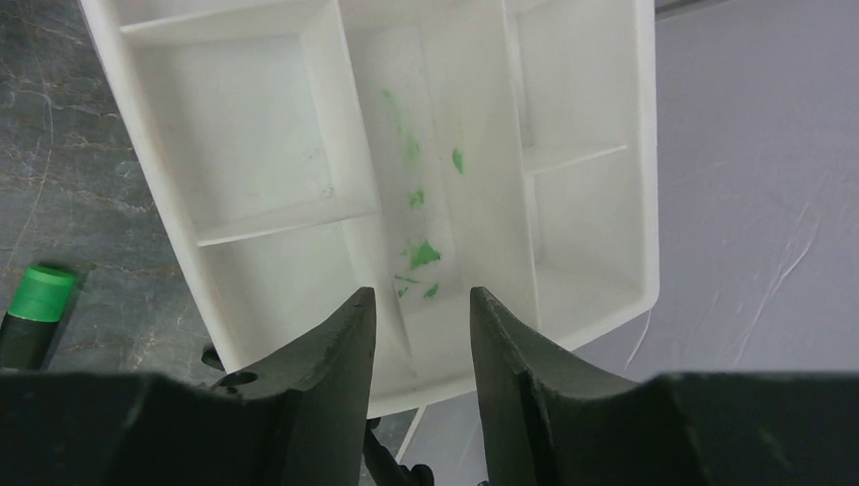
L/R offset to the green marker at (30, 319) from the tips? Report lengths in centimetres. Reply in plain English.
The horizontal offset in the image from the tool tip to the green marker at (30, 319) is 25.8 centimetres left.
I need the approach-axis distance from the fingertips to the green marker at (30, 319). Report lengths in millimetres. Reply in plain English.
Depth-wise, along the approach, the green marker at (30, 319) lies in front of the fingers by 60 millimetres.
